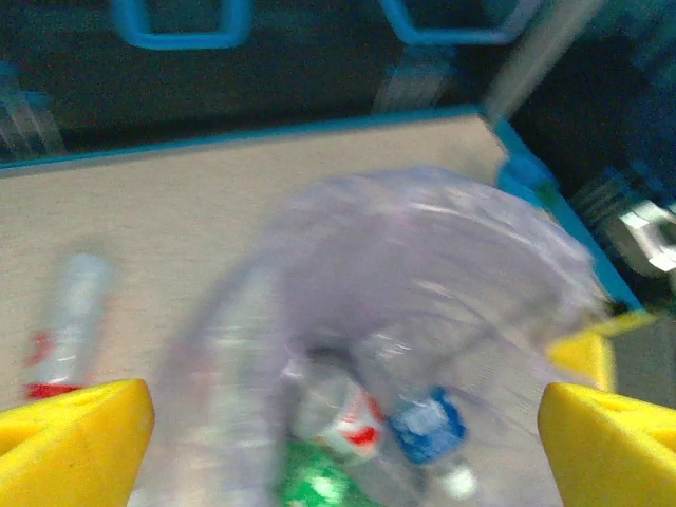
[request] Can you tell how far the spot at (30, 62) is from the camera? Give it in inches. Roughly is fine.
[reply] Close to 17 inches.
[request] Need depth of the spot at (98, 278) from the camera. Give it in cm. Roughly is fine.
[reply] Around 47 centimetres.
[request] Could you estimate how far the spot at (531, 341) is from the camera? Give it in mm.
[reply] Roughly 309 millimetres from the viewpoint.
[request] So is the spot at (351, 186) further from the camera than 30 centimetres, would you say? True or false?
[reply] False.
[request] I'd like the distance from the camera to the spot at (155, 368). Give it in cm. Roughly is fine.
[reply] That's 44 centimetres.
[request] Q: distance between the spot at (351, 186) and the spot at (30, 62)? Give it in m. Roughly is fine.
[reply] Close to 0.42 metres.
